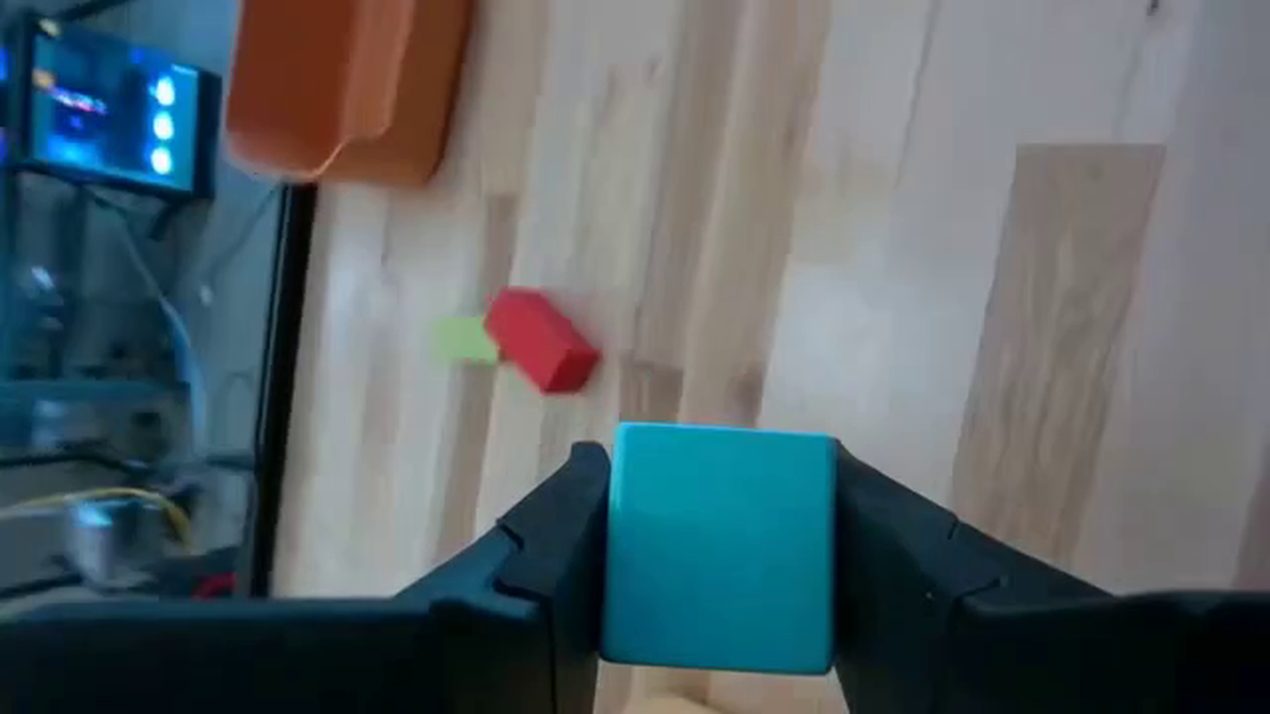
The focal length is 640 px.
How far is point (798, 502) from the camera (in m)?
0.083
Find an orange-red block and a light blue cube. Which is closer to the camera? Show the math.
Orange-red block: at (544, 346), depth ≈ 34.6 cm
Light blue cube: at (721, 492), depth ≈ 8.4 cm
Compare the depths: 8.4 < 34.6
Closer to the camera: light blue cube
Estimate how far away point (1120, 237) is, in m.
0.233
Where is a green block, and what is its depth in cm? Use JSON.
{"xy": [461, 338], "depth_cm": 40.1}
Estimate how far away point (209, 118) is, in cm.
235.6
